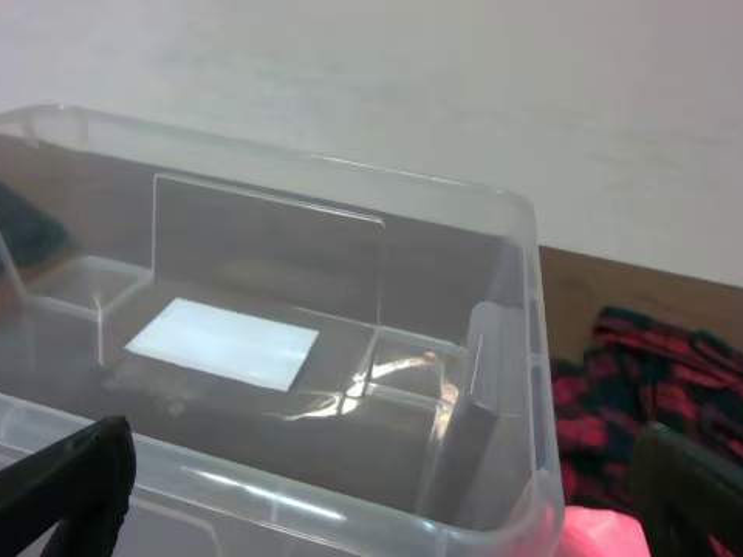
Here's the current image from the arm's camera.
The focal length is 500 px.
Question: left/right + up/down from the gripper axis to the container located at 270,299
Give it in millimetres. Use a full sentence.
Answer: To center the container located at 270,299 on the tool axis, the gripper moves 92 mm left and 115 mm down.

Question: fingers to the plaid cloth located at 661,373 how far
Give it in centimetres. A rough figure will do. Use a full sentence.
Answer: Distance from the claw tips to the plaid cloth located at 661,373 is estimated at 31 cm.

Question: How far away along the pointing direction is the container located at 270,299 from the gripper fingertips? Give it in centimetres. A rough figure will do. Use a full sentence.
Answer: Moving straight along its axis, the tool tip reaches the level of the container located at 270,299 after 29 cm.

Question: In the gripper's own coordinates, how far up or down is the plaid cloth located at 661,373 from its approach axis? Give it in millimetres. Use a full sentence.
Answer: The up/down offset of the plaid cloth located at 661,373 from the tool axis, in the end effector's frame, is 131 mm down.

